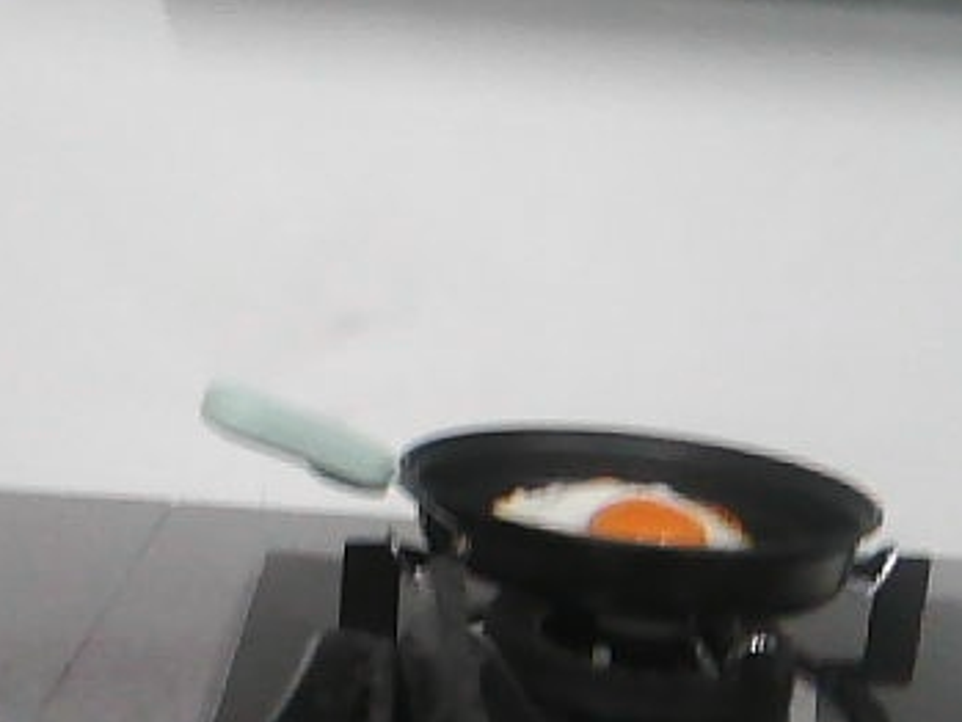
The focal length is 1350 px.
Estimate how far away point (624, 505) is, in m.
0.478
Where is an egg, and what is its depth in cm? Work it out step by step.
Pixel: (588, 508)
Endpoints: (506, 495), (742, 525)
Size in pixels = sqrt((742 - 506)^2 + (525 - 495)^2) = 238 px
Real size ≈ 8.5 cm
Depth = focal length * real size / size in pixels = 1350 * 8.5 / 238 = 48.2 cm
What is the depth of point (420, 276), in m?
0.742
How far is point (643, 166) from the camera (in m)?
0.731
